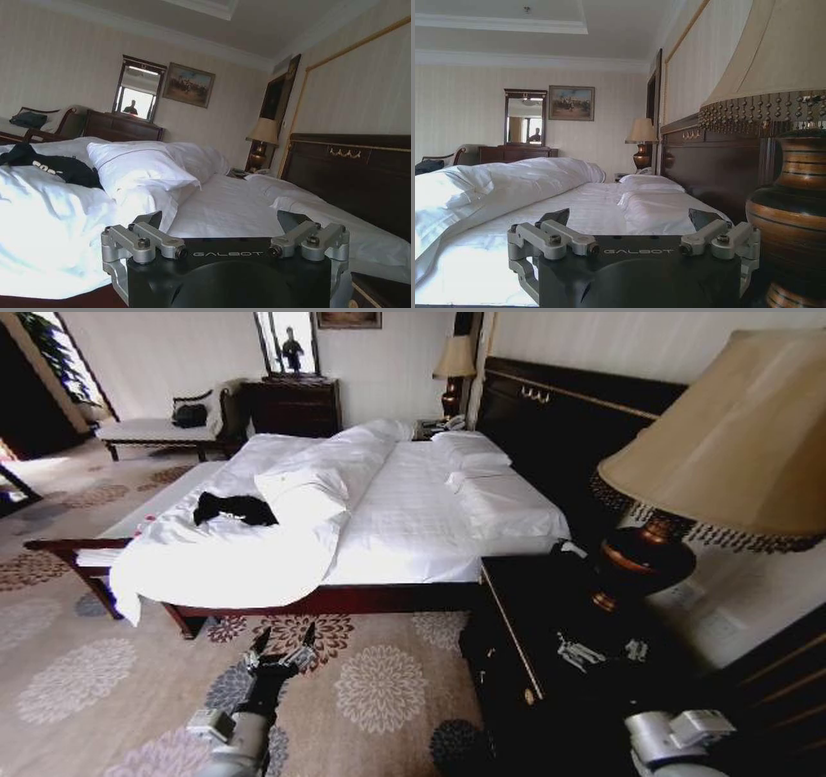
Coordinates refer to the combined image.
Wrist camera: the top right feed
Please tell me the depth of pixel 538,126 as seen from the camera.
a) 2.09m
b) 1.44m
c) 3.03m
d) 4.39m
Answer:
d)
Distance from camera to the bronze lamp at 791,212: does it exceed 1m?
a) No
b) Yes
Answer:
a)
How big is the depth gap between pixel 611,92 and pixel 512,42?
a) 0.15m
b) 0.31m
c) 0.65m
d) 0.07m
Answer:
c)
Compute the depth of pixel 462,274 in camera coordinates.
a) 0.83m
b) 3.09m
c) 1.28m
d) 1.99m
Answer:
a)
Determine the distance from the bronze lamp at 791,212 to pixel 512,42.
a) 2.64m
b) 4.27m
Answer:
b)
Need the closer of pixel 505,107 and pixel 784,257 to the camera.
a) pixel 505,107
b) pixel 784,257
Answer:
b)
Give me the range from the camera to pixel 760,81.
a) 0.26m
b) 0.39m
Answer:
b)
